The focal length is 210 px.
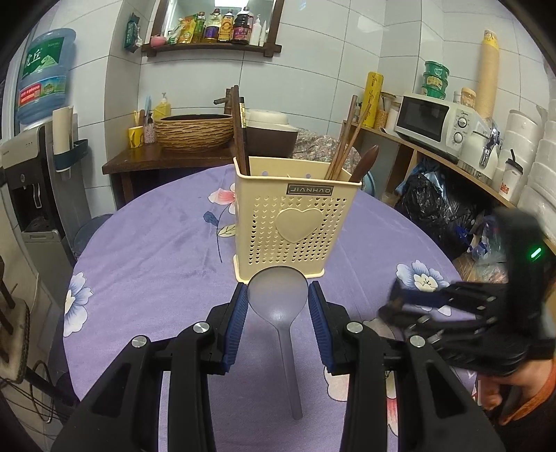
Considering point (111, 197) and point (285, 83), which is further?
point (285, 83)

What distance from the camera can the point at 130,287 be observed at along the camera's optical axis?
23.6cm

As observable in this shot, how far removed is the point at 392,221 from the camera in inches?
19.88

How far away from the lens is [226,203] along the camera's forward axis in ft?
1.495

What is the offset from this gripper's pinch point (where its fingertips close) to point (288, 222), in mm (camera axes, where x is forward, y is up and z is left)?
(108, 47, -11)

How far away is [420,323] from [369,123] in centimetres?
126.1

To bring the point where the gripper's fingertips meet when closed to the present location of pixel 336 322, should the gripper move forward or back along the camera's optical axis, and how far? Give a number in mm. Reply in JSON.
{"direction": "back", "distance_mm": 48}

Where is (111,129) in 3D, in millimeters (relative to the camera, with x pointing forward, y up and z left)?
(635, 457, 739)

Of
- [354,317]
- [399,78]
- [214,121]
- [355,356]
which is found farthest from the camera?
[399,78]

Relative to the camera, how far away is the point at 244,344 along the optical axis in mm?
212

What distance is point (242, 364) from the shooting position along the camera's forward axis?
191 mm

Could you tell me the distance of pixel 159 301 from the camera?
231mm

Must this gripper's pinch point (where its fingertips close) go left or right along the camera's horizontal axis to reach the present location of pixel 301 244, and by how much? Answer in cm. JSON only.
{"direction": "right", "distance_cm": 2.9}

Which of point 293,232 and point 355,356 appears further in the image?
point 293,232

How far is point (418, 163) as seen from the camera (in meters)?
0.768

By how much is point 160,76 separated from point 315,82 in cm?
91.2

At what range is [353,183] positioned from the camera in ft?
0.742

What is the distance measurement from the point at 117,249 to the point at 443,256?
27.34 inches

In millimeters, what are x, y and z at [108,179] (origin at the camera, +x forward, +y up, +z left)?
(707, 239, 761)

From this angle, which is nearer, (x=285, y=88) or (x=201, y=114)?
(x=201, y=114)

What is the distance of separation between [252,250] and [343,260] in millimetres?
178

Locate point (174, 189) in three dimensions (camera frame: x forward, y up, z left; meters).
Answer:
(0.478, 0.109, 0.259)

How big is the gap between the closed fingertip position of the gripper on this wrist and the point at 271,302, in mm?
17

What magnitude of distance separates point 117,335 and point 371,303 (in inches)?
13.60

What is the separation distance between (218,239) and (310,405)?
0.927 feet

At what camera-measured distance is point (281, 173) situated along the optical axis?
271 millimetres

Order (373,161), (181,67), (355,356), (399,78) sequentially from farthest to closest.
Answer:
(399,78)
(181,67)
(373,161)
(355,356)
